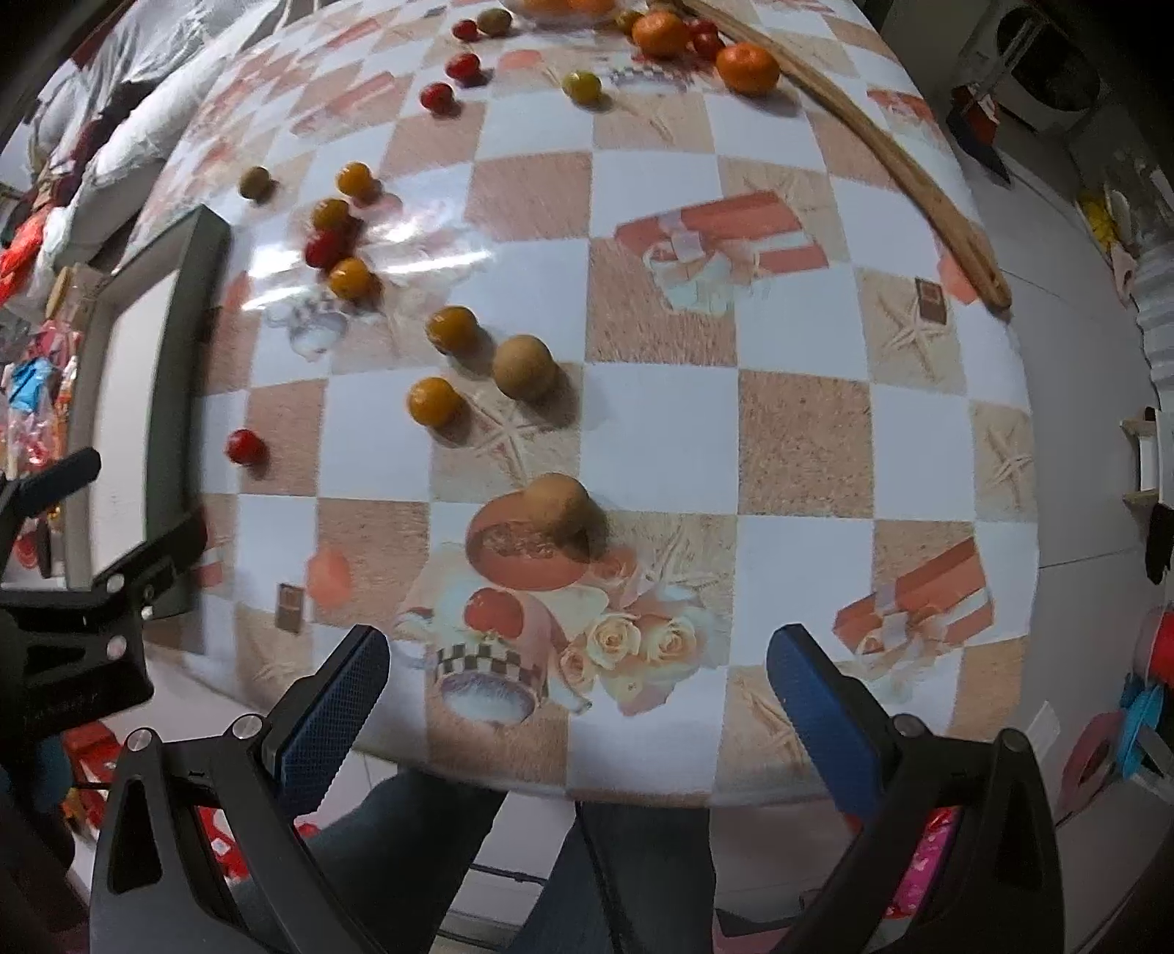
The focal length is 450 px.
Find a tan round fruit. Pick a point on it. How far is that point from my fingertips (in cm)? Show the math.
Where the fingertips would meet: pixel (579, 625), depth ~ 12.9 cm
Tan round fruit: pixel (523, 365), depth ~ 16.8 cm
Forward = object depth - fingertip depth = 16.8 - 12.9 = 3.9 cm
Right of the fingertips ~ -2.1 cm
Down from the fingertips ~ -8.9 cm
Distance = sqrt(forward**2 + right**2 + down**2) = sqrt(3.9**2 + (-2.1)**2 + (-8.9)**2) = 9.9 cm
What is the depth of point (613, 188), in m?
0.187
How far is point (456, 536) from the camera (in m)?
0.192
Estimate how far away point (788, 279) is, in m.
0.177
